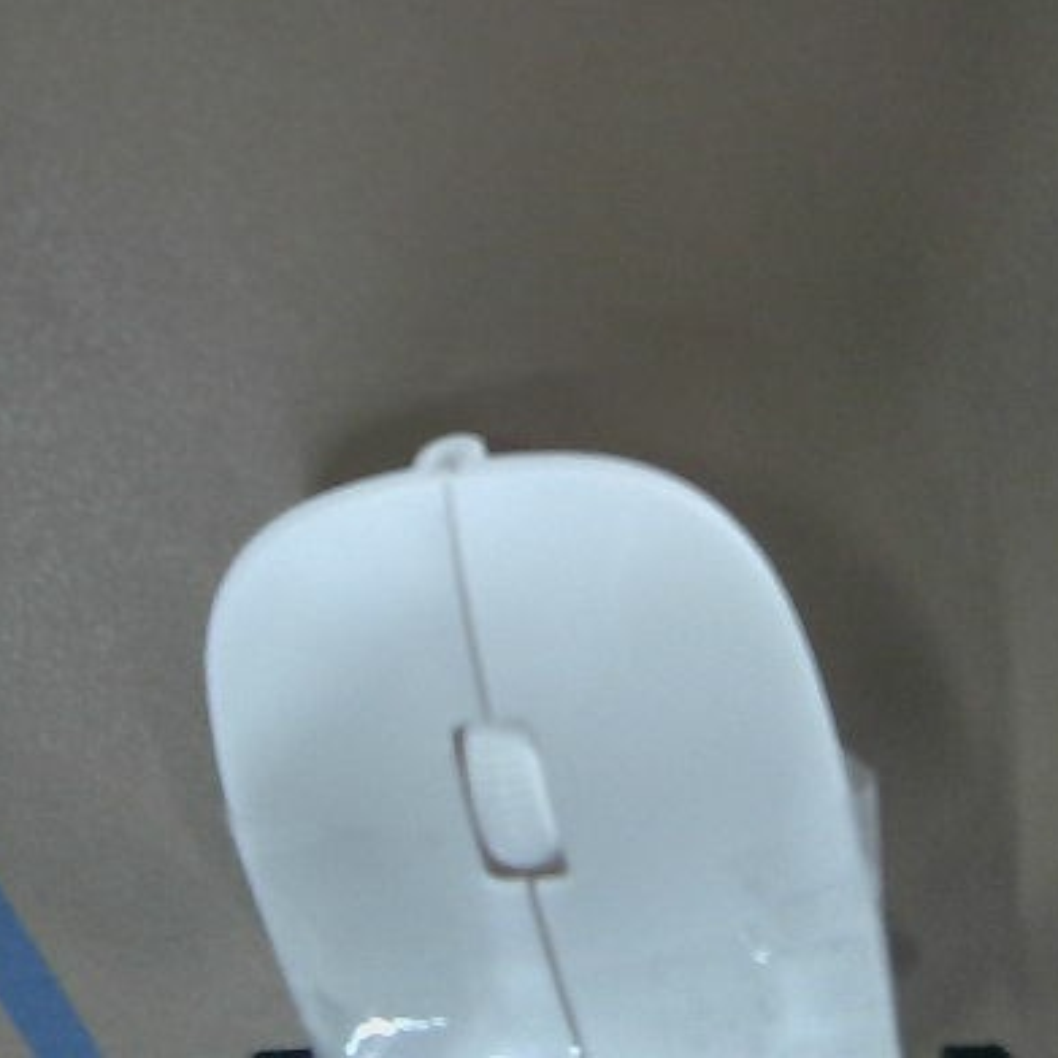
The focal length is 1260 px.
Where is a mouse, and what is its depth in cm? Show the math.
Location: (547, 815)
Edges: (215, 745), (840, 745)
Size in pixels = 840 - 215 = 625 px
Real size ~ 6.8 cm
Distance from the camera = focal length * real size / size in pixels = 1260 * 6.8 / 625 = 13.7 cm
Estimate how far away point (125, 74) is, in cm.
11.2
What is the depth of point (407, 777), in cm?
13.7
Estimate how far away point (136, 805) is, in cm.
16.3
